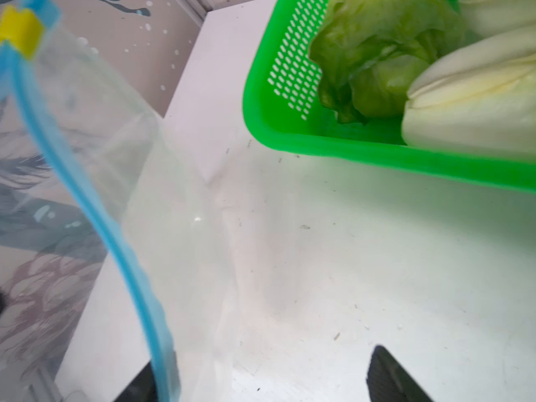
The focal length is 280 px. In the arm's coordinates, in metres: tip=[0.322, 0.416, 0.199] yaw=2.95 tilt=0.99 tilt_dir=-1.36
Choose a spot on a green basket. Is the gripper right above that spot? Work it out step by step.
Green basket: pixel (288, 121)
Spot straight below the gripper: (381, 344)
Error right in the picture ≈ -0.060 m
Error up in the picture ≈ 0.213 m
Picture right, in the arm's axes = (cos(yaw), sin(yaw)) = (cos(2.95), sin(2.95)) = (-0.982, 0.190)
Picture up, in the arm's axes = (-sin(yaw), cos(yaw)) = (-0.190, -0.982)
Move = error right · picture right + error up · picture up = -0.060 · (-0.982, 0.190) + 0.213 · (-0.190, -0.982) = (0.018, -0.221) m
New position = tip + move = (0.322, 0.416) + (0.018, -0.221) = (0.340, 0.195) m
Distance to move = √(0.018² + (-0.221)²) = 0.222 m
Lined up (within 0.02 m)? 0.222 ≥ 0.02, so no
